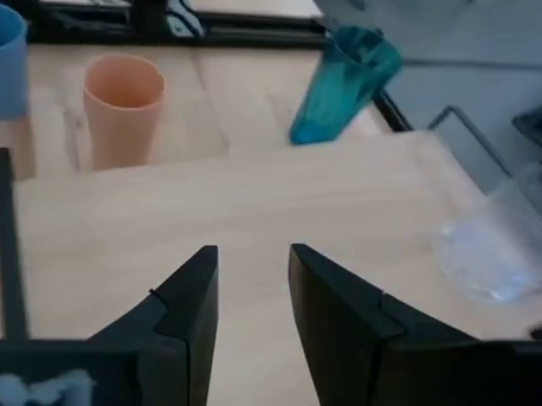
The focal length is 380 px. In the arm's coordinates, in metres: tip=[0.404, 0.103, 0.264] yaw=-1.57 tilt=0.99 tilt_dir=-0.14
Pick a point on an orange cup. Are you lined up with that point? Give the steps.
Orange cup: pixel (123, 88)
Spot straight below the gripper: (162, 395)
Error right in the image ≈ -0.071 m
Error up in the image ≈ 0.258 m
Image right, in the arm's axes = (cos(yaw), sin(yaw)) = (cos(-1.57), sin(-1.57)) = (0.001, -1.000)
Image up, in the arm's axes = (-sin(yaw), cos(yaw)) = (1.000, 0.001)
Move = error right × image right + error up × image up = -0.071 × (0.001, -1.000) + 0.258 × (1.000, 0.001) = (0.258, 0.071) m
Goal = tip + move = (0.404, 0.103) + (0.258, 0.071) = (0.662, 0.174) m
Distance to move = √(0.258² + 0.071²) = 0.268 m
Lined up (within 0.02 m)? 0.268 ≥ 0.02, so no
